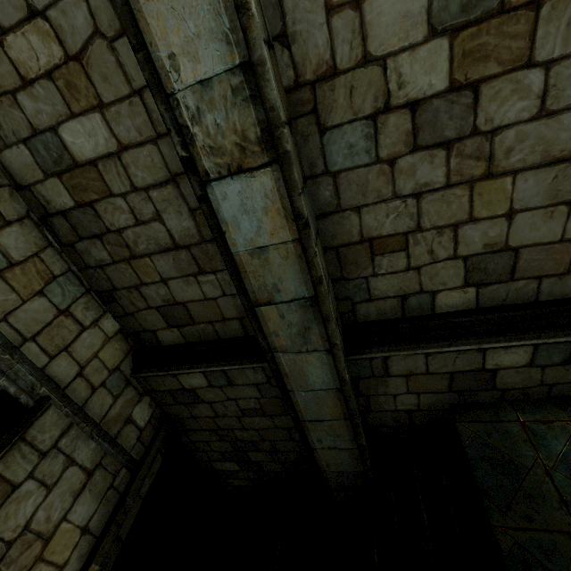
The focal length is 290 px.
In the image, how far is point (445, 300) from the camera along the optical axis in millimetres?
3176

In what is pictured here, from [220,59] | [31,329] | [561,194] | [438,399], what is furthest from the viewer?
[438,399]

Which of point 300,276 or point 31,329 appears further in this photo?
point 31,329

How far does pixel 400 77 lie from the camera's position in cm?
216

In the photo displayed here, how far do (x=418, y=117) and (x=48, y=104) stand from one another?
10.8ft

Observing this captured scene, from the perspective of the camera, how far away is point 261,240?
224 centimetres

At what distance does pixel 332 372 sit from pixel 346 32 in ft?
9.28

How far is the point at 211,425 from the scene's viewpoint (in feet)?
15.6

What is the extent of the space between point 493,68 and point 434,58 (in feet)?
1.38

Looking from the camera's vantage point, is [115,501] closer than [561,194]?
No

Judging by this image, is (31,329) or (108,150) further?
(31,329)

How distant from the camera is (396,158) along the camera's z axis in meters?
2.47

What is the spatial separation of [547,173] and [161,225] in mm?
3653

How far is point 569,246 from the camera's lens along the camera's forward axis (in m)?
2.66

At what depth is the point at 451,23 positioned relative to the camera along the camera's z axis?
1958 mm

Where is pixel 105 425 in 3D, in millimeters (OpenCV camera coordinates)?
(-2390, 1856, 3795)

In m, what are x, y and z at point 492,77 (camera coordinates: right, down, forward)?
(1.51, -1.52, 2.08)

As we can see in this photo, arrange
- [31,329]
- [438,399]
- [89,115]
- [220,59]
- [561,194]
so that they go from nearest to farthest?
1. [220,59]
2. [561,194]
3. [89,115]
4. [31,329]
5. [438,399]

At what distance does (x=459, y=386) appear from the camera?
3.39m

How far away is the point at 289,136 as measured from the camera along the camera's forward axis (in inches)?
87.8

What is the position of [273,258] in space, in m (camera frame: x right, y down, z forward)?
(-0.10, -0.22, 2.31)

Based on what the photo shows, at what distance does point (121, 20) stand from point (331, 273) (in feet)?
8.32

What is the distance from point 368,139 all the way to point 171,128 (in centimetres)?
156
